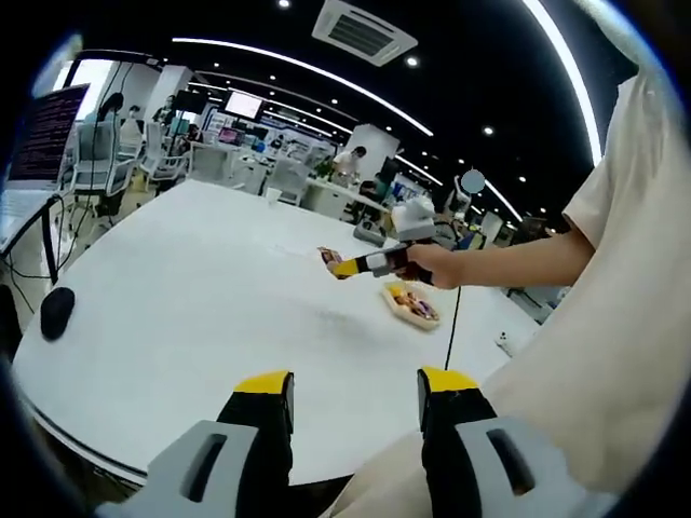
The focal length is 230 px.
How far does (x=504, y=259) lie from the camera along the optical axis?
0.997 ft

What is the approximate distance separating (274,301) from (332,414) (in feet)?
0.814

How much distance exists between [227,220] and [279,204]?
0.465 metres

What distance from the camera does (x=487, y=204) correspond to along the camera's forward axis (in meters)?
5.148

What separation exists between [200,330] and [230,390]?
0.110 m

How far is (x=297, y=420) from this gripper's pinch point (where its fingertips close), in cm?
19.3

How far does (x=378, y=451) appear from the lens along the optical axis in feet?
0.748

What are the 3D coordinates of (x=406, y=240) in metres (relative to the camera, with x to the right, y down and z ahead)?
(0.091, -0.044, 0.377)

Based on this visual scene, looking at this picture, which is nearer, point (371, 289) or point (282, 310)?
point (282, 310)

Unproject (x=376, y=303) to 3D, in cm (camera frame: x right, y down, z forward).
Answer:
(6.4, 10.1, 60.6)

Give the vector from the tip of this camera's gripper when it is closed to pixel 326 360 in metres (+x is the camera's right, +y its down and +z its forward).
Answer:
(-0.040, 0.106, 0.230)

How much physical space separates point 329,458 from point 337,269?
0.994ft

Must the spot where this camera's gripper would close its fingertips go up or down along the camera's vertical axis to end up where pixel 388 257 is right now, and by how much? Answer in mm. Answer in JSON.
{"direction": "up", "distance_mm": 65}

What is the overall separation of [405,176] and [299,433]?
20.303ft

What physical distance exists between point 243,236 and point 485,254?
61.2 centimetres

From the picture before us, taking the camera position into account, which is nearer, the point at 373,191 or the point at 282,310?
the point at 282,310

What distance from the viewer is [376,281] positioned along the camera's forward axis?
2.448 ft

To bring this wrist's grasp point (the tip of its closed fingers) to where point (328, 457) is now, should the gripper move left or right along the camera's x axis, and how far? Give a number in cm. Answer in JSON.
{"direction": "left", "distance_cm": 2.5}

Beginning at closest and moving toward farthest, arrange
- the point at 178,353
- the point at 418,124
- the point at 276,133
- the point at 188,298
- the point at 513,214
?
the point at 178,353 < the point at 188,298 < the point at 418,124 < the point at 513,214 < the point at 276,133

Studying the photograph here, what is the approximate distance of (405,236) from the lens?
37.4 cm

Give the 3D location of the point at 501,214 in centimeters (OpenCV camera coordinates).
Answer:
(394.4, -136.8, 501.9)

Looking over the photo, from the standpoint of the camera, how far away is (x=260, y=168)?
2440 millimetres

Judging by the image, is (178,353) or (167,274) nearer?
(178,353)

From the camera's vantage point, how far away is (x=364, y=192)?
4.170 meters

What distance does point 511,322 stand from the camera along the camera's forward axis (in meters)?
1.032

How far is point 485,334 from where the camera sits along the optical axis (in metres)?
0.727

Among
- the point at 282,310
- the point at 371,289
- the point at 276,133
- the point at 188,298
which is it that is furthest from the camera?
the point at 276,133
